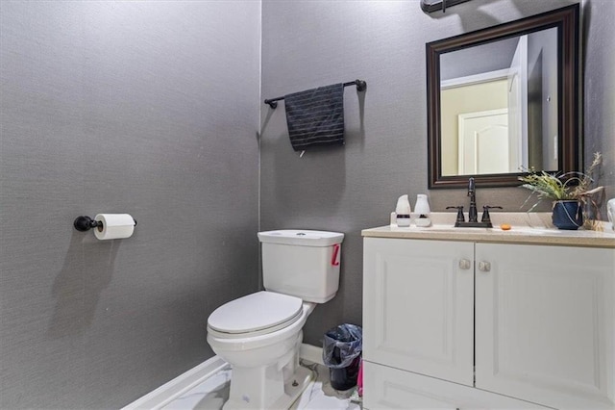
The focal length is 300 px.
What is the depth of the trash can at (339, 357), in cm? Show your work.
Opposite edges: (342, 323), (342, 391)
Physical span ~ 33.5 cm
Span in pixels = 391 - 323 = 68 px
Depth = focal length * physical span / span in pixels = 300 * 33.5 / 68 = 147.8 cm
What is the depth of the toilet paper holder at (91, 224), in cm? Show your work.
Opposite edges: (73, 223), (137, 223)
Physical span ~ 23.9 cm
Span in pixels = 137 - 73 = 64 px
Depth = focal length * physical span / span in pixels = 300 * 23.9 / 64 = 112.0 cm
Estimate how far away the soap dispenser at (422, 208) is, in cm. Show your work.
Opposite edges: (420, 194), (423, 227)
Physical span ~ 16.0 cm
Span in pixels = sqrt((423 - 420)**2 + (227 - 194)**2) = 33 px
Depth = focal length * physical span / span in pixels = 300 * 16.0 / 33 = 145.5 cm
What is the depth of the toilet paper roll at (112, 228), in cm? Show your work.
Opposite edges: (94, 228), (135, 228)
Physical span ~ 15.5 cm
Span in pixels = 135 - 94 = 41 px
Depth = focal length * physical span / span in pixels = 300 * 15.5 / 41 = 113.4 cm
